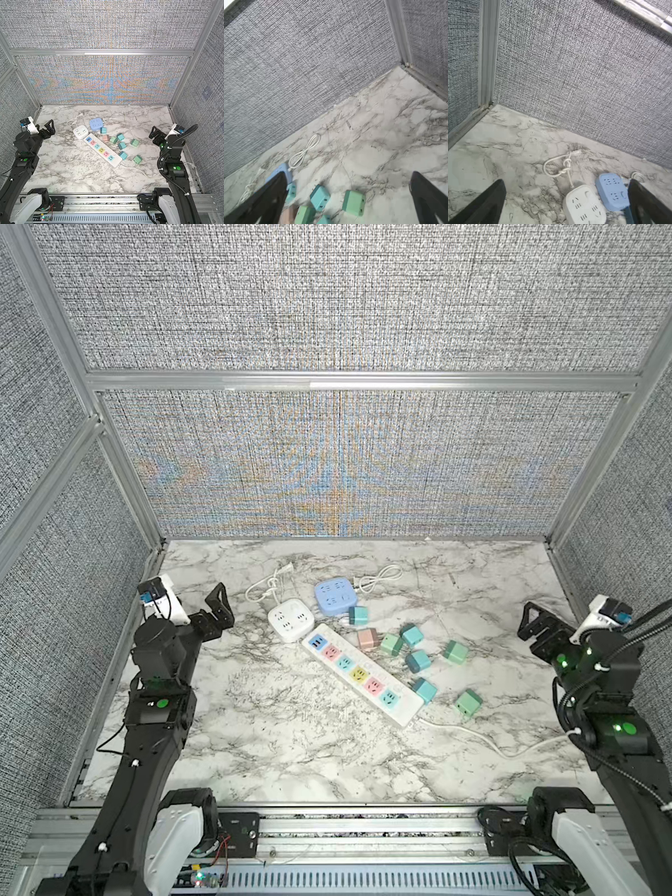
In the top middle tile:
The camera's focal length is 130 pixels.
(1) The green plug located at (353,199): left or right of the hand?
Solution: right
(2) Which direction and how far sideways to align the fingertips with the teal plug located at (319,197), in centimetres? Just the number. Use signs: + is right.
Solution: -7.6
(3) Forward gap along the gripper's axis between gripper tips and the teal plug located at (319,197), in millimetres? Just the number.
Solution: 137
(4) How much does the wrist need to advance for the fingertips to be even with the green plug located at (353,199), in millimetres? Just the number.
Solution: 108
